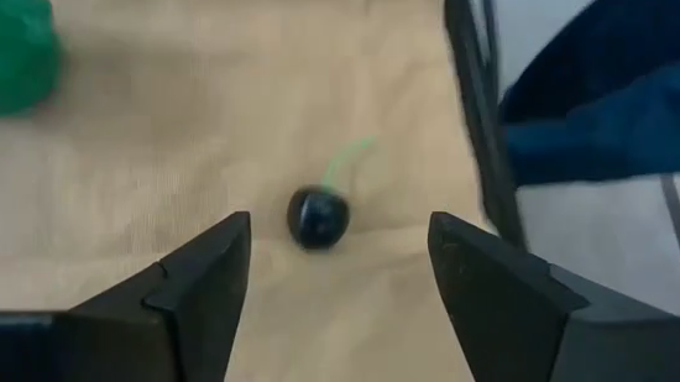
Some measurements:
Operator: fingers to the small dark cherry at pixel column 318, row 218 how far
Robot: 4.0 cm
